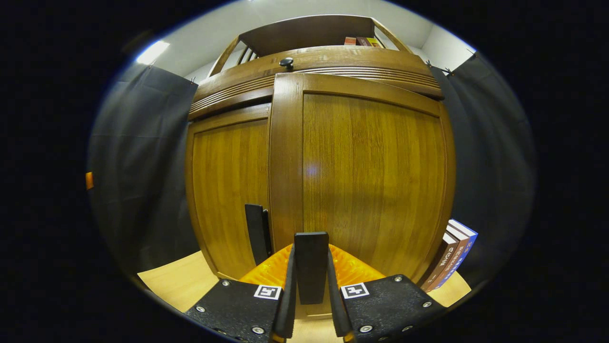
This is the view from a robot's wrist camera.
Need the farther of point x=330, y=204 and point x=250, y=80 from the camera.
(A) point x=330, y=204 (B) point x=250, y=80
B
Need the farther of point x=403, y=254 and point x=189, y=249 from the camera.
(A) point x=403, y=254 (B) point x=189, y=249
B
Need the farther of point x=227, y=273 and point x=411, y=179 from the camera.
(A) point x=227, y=273 (B) point x=411, y=179
A
What's the depth to point x=315, y=148?
(A) 9.0 cm (B) 18.3 cm
B
Say how far point x=250, y=80 is from point x=315, y=148.
(A) 47.9 cm (B) 23.1 cm
B
Compute the norm of the vector from point x=411, y=179 to point x=403, y=254.
(A) 15.5 cm (B) 32.1 cm
A
What is the distance between point x=189, y=249 and point x=227, y=273, measured point to point?
(A) 31.4 cm (B) 21.2 cm (C) 46.5 cm (D) 69.0 cm
D
